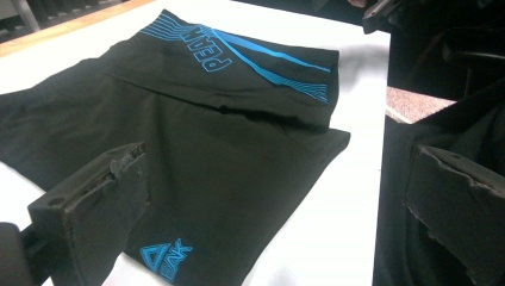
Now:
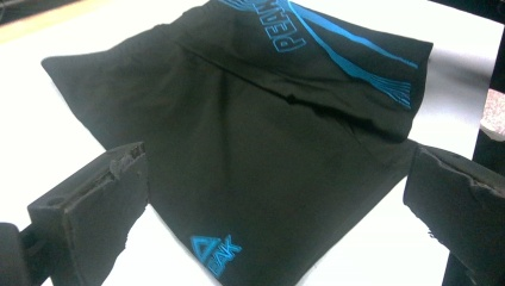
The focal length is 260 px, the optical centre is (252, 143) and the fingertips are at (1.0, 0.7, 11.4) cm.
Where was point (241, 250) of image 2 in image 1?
[192, 250]
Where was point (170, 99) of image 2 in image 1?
[105, 126]
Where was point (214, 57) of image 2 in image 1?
[146, 83]
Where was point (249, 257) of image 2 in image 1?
[201, 254]
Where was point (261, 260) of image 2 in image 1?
[213, 254]
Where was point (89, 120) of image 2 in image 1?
[14, 159]
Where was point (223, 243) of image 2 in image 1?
[173, 247]
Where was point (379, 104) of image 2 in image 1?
[301, 103]
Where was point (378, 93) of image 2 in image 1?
[300, 95]
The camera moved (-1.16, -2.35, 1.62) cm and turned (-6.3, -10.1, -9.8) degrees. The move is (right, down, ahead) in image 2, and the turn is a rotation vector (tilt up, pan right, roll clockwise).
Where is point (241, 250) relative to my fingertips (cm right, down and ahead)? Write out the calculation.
In image 1: (192, 250)
Lens distortion: small
With the camera's turn undone = (192, 250) rotated by (6.3, 10.1, 9.8) degrees = (226, 208)
Parallax in y = 208 − 250 = -42 px
Pixels from centre = 208 − 143 = 65 px
Depth = (focal length × move down − pixels from centre × move ahead) ÷ parallax = (260 × (-2.35) − 65 × 1.62) ÷ (-42) = (-611 − 105.3) ÷ (-42) = -716.3 ÷ (-42) = 17.1 cm
Right of the camera = (x − centre x) × depth ÷ focal length = (241 − 252) × 17.1 ÷ 260 = -0.7 cm
Down from the camera = (y − centre y) × depth ÷ focal length = (250 − 143) × 17.1 ÷ 260 = 7.0 cm
From the fingertips = (right, down, depth) − fingertips = (-0.7, 7.0, 17.1) − (1.0, 0.7, 11.4) = (-1.7, 6.3, 5.7) cm
Between the fingers? no
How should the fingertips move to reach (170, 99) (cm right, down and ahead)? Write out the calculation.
In image 1: (105, 126)
Lens distortion: small
With the camera's turn undone = (105, 126) rotated by (6.3, 10.1, 9.8) degrees = (165, 80)
Parallax in y = 80 − 99 = -19 px
Pixels from centre = 80 − 143 = -63 px
Depth = (focal length × move down − pixels from centre × move ahead) ÷ parallax = (260 × (-2.35) − (-63) × 1.62) ÷ (-19) = (-611 − (-102.06)) ÷ (-19) = -508.94 ÷ (-19) = 26.8 cm
Right of the camera = (x − centre x) × depth ÷ focal length = (170 − 252) × 26.8 ÷ 260 = -8.5 cm
Down from the camera = (y − centre y) × depth ÷ focal length = (99 − 143) × 26.8 ÷ 260 = -4.5 cm
From the fingertips = (right, down, depth) − fingertips = (-8.5, -4.5, 26.8) − (1.0, 0.7, 11.4) = (-9.5, -5.2, 15.4) cm
Between the fingers? no
